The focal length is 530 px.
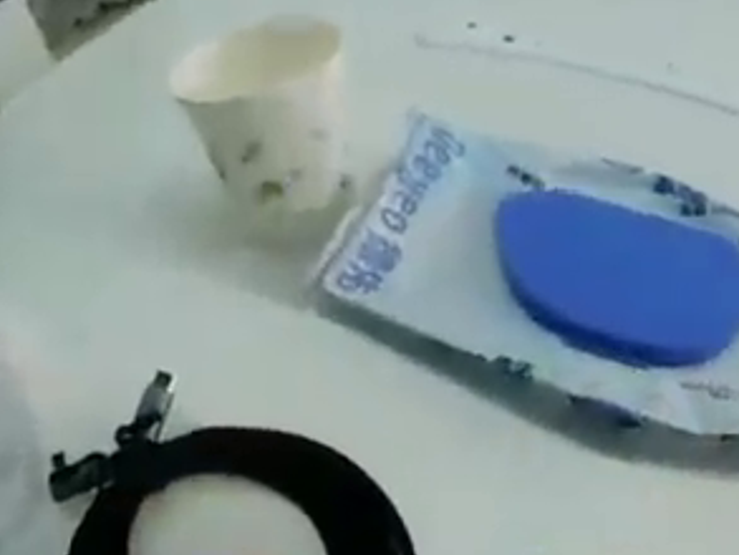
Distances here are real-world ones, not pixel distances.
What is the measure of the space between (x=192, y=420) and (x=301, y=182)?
98 millimetres

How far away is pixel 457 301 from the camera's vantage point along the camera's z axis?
188mm

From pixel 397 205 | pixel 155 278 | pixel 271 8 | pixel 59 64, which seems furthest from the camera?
pixel 59 64

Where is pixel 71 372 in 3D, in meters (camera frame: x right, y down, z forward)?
(-0.131, 0.038, 0.206)

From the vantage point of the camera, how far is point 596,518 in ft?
0.447

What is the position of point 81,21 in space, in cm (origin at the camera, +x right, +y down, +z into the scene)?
(-246.6, -227.9, 376.6)

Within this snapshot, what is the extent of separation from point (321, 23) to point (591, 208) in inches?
5.15

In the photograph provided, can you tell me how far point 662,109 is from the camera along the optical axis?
0.883 feet

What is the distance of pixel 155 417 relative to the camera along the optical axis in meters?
0.164

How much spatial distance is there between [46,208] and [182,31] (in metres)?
0.271

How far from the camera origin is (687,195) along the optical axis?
0.691 ft

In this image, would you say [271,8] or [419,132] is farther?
[271,8]

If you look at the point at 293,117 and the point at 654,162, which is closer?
the point at 293,117

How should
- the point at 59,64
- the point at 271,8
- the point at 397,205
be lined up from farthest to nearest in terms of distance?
the point at 59,64 → the point at 271,8 → the point at 397,205

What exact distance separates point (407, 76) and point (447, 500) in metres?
0.262

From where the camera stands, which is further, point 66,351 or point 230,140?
point 66,351

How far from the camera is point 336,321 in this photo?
20.1 cm

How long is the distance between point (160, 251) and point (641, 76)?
11.97 inches

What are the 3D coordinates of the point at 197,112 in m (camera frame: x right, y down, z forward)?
(-0.061, -0.060, 0.179)

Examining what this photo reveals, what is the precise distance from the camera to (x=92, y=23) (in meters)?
3.591

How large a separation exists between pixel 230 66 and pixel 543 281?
6.15 inches

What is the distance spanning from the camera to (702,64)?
12.09 inches

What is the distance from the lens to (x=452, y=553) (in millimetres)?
138
